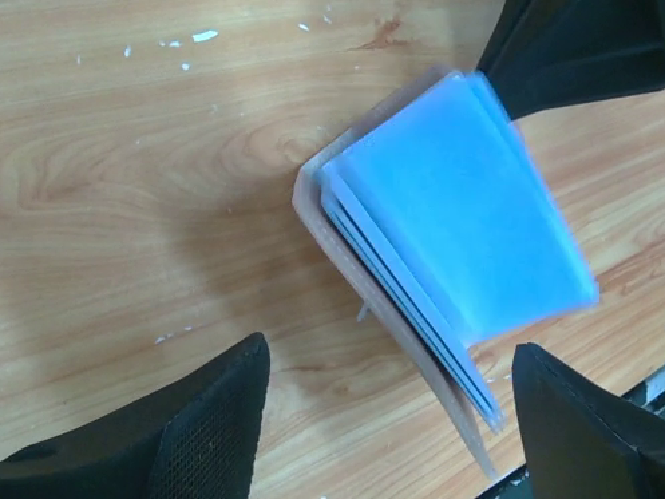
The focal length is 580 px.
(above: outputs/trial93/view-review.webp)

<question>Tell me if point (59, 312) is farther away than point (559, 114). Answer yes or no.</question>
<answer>No</answer>
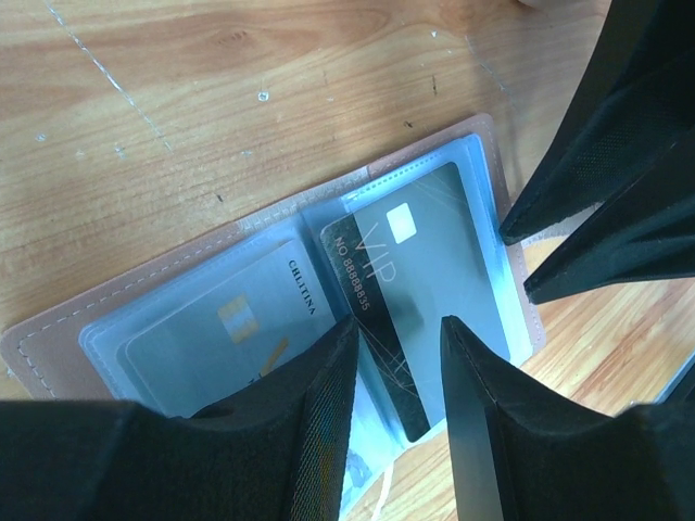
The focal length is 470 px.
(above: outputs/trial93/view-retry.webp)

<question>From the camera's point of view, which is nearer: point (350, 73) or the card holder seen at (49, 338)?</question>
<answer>The card holder seen at (49, 338)</answer>
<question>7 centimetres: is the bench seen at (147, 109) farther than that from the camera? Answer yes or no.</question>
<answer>Yes</answer>
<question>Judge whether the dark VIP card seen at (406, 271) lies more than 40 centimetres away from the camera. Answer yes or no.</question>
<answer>No</answer>
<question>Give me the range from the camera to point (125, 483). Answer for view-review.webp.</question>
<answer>~7.2 centimetres</answer>
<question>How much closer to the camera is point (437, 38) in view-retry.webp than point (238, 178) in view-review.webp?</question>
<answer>4.7 centimetres</answer>
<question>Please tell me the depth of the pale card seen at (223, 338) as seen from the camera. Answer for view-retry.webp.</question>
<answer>~13.2 centimetres</answer>
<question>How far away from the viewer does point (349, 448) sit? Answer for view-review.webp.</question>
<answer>~22.3 centimetres</answer>
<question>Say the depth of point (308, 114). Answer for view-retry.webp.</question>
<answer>~14.1 centimetres</answer>
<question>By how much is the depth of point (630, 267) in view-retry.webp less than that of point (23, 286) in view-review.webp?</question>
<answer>3.5 centimetres</answer>
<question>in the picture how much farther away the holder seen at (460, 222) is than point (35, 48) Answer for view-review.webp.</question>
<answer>~2.9 centimetres</answer>
